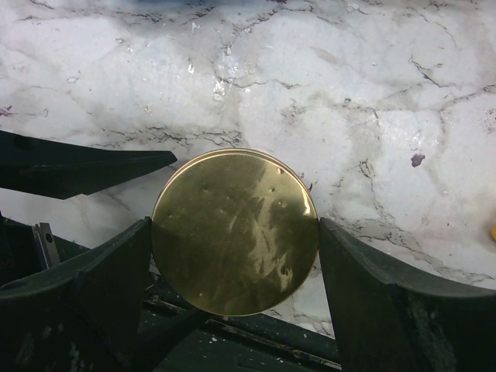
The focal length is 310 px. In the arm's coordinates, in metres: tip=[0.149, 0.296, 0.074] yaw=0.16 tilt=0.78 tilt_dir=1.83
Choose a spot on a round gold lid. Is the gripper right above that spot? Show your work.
Round gold lid: pixel (235, 226)
Where the gripper would land: (238, 228)
Offset right in the picture ≈ 0.000 m
Offset up in the picture ≈ 0.003 m
Picture right, in the arm's axes = (cos(yaw), sin(yaw)) = (cos(0.16), sin(0.16)) = (0.987, 0.159)
Picture up, in the arm's axes = (-sin(yaw), cos(yaw)) = (-0.159, 0.987)
Move = offset right × picture right + offset up × picture up = 0.000 × (0.987, 0.159) + 0.003 × (-0.159, 0.987) = (0.000, 0.003) m
Goal = tip + move = (0.149, 0.296) + (0.000, 0.003) = (0.149, 0.299) m
Length of the move = √(0.000² + 0.003²) = 0.003 m
Lined up (within 0.02 m)? 0.003 < 0.02, so yes
